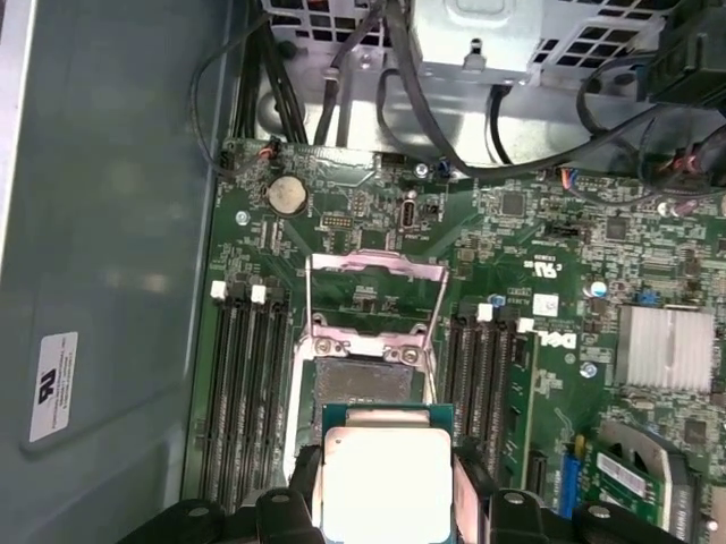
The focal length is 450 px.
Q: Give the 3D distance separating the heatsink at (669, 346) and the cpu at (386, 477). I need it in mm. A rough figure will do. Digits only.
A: 178
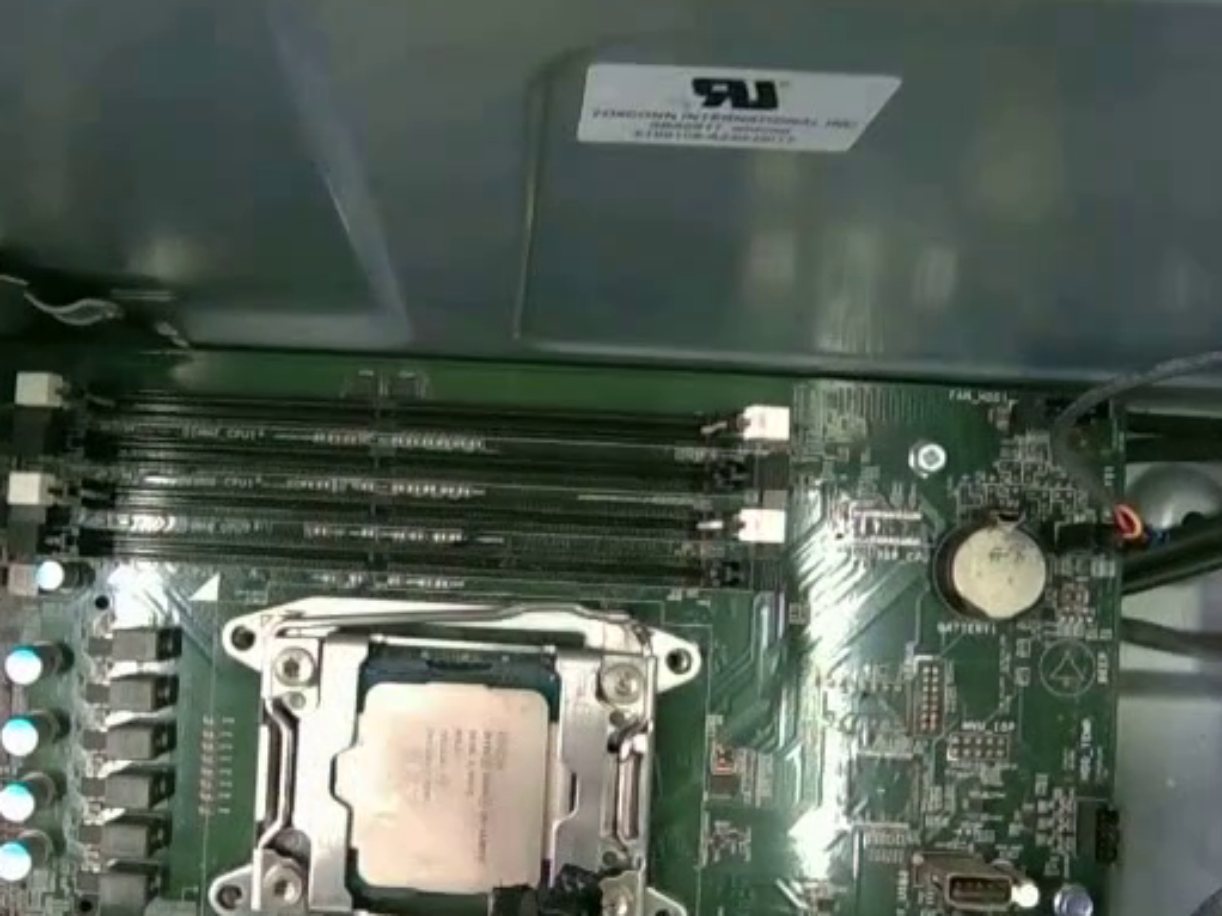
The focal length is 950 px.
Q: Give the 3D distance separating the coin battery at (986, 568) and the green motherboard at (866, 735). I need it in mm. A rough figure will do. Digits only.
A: 44
